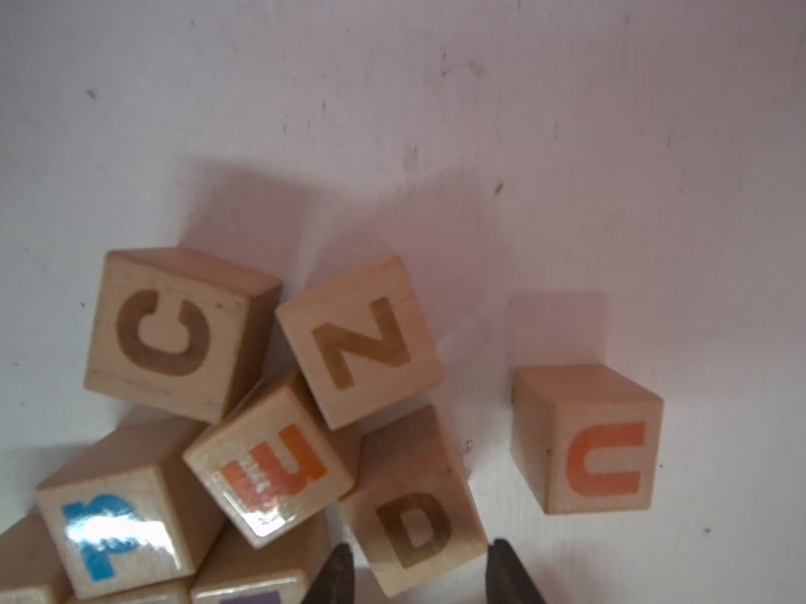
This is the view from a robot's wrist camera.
> Distance and direction, both horizontal and vertical, from the gripper's aim to the wooden block near <358, 338>?
About 1.6 centimetres left and 4.6 centimetres up.
> Depth estimate for the wooden block near <358, 338>, please.
I'd say 9.1 centimetres.
